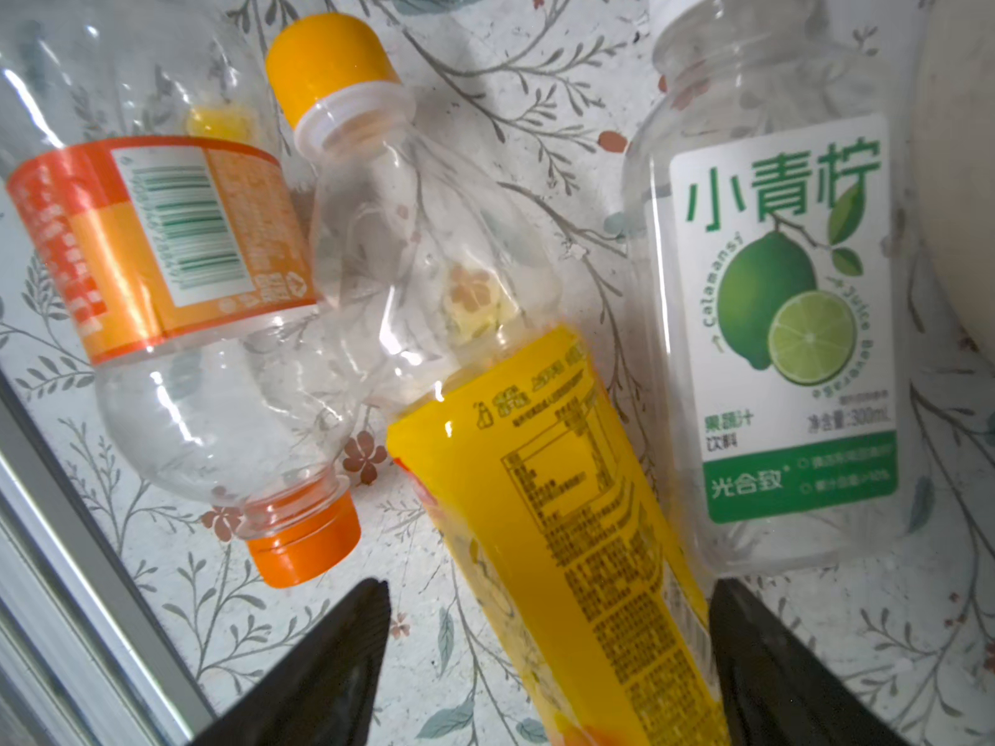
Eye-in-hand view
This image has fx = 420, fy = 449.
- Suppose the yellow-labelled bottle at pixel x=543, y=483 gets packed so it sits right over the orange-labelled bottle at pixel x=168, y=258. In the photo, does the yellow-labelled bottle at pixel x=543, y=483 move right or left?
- left
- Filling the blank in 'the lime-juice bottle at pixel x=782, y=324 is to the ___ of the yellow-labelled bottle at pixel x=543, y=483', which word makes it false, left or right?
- left
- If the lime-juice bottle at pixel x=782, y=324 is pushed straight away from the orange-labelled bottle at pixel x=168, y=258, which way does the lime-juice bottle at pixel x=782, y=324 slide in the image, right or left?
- right
